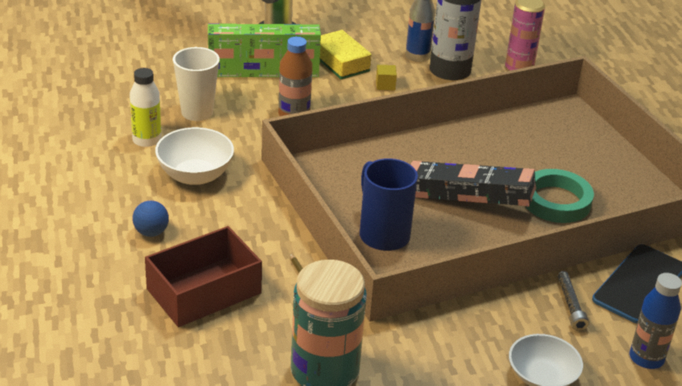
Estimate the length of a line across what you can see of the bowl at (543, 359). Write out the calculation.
True size ≈ 9.2 cm
Opposite edges: (510, 359), (581, 359)
Apparent size = 581 - 510 = 71 px
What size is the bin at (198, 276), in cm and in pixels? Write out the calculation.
True size ≈ 14.7 cm
Opposite edges: (152, 295), (254, 254)
Apparent size = √((254 - 152)² + (295 - 254)²) = 110 px
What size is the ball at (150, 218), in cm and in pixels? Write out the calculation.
True size ≈ 5.0 cm
Opposite edges: (150, 200), (150, 236)
Apparent size = 236 - 200 = 36 px
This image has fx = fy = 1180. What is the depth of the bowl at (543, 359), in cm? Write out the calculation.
Depth = focal length × true size / apparent size = 1180 × 9.2 / 71 = 152.9 cm
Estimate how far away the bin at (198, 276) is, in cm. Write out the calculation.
Depth = focal length × true size / apparent size = 1180 × 14.7 / 110 = 157.7 cm
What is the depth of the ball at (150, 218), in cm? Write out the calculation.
Depth = focal length × true size / apparent size = 1180 × 5.0 / 36 = 163.9 cm
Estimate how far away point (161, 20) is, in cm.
221.0
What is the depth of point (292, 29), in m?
2.04
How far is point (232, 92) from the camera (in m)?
2.03
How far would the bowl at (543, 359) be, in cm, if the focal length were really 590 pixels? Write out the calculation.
Depth = focal length × true size / apparent size = 590 × 9.2 / 71 = 76.5 cm
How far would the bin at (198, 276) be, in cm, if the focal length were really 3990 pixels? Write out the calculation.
Depth = focal length × true size / apparent size = 3990 × 14.7 / 110 = 533.2 cm
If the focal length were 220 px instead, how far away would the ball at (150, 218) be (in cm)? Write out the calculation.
Depth = focal length × true size / apparent size = 220 × 5.0 / 36 = 30.6 cm
